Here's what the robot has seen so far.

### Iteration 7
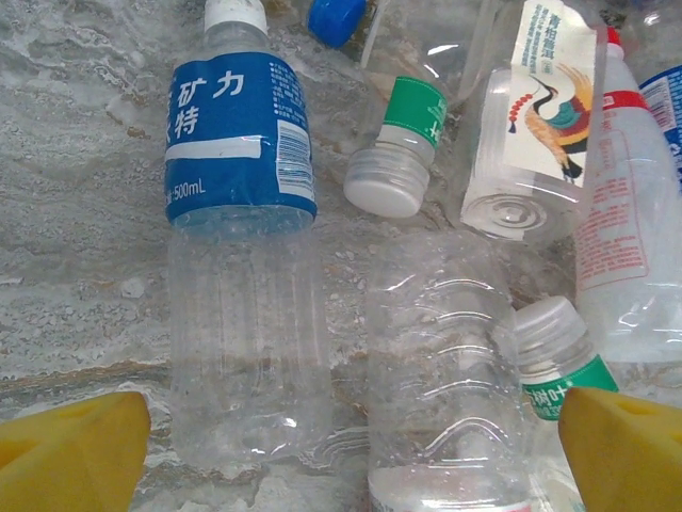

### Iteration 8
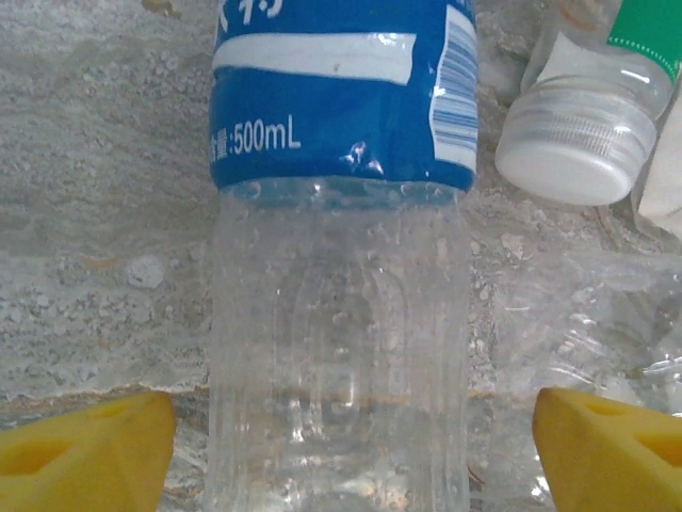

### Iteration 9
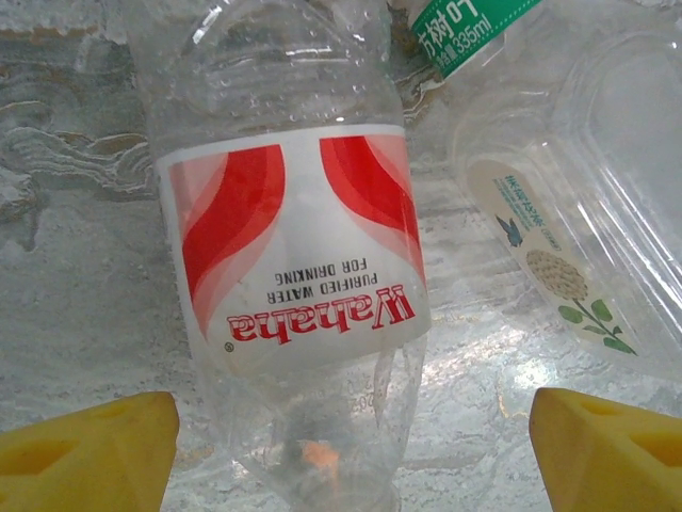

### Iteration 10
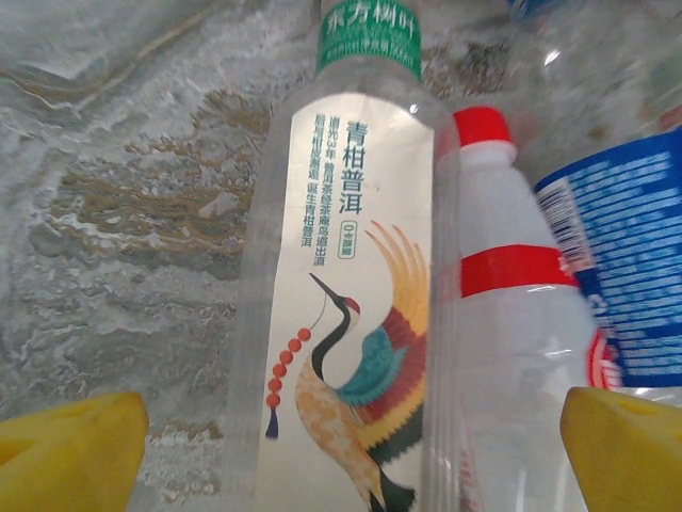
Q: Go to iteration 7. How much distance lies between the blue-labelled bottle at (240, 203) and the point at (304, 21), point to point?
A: About 15.4 centimeters, straight-line.
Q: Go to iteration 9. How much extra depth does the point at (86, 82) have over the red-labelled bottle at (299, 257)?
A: It's 4.6 centimeters farther away.
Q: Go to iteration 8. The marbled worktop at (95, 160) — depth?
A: 12.4 centimeters.
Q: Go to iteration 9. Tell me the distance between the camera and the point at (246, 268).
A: 8.5 centimeters from the camera.
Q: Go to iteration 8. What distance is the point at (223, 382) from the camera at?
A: It's roughly 13.1 centimeters from the lens.
